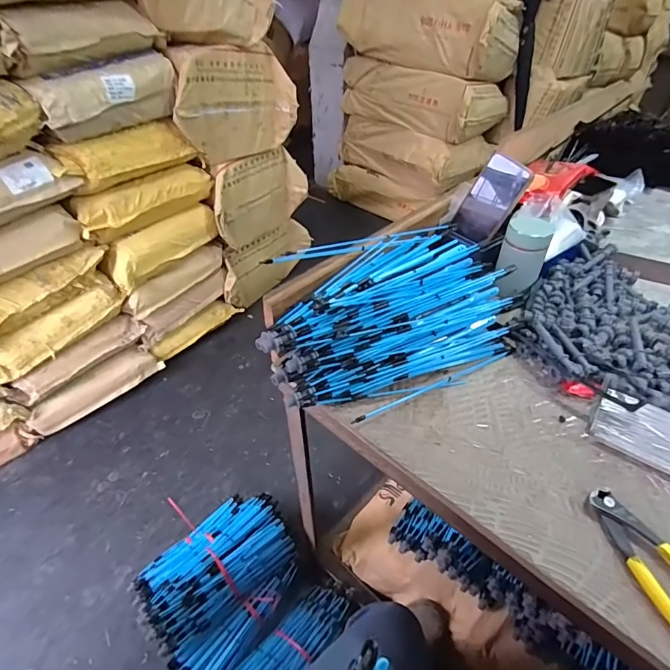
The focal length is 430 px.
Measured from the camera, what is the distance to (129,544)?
1.116 meters

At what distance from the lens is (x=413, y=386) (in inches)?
21.47

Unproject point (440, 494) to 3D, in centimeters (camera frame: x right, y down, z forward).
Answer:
(10.8, 16.4, 44.1)

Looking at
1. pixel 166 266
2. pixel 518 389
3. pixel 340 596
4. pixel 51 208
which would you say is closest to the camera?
pixel 518 389

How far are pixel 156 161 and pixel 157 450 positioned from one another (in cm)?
86.8

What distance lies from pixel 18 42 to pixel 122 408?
1000 millimetres

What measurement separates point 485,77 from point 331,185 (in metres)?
0.907

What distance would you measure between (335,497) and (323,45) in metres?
2.100

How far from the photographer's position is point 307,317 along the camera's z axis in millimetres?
476

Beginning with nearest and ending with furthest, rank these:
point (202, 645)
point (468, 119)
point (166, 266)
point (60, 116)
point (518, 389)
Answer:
1. point (518, 389)
2. point (202, 645)
3. point (60, 116)
4. point (166, 266)
5. point (468, 119)

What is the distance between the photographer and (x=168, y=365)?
155.1cm

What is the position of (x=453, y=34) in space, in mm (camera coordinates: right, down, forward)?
(466, -1180, 1687)

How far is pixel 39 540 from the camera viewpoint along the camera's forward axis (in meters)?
1.121

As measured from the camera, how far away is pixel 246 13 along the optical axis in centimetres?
119.8

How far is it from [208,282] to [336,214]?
1163mm

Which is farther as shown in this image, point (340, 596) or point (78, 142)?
point (78, 142)

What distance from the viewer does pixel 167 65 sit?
1168 mm

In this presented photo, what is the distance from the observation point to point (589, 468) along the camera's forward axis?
0.461 metres

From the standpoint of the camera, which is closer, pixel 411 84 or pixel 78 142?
pixel 78 142

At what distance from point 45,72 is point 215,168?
48.4 cm

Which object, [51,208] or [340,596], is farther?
[51,208]

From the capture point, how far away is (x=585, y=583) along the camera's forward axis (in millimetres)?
377

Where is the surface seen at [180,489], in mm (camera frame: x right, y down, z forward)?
(-443, 445, 1233)
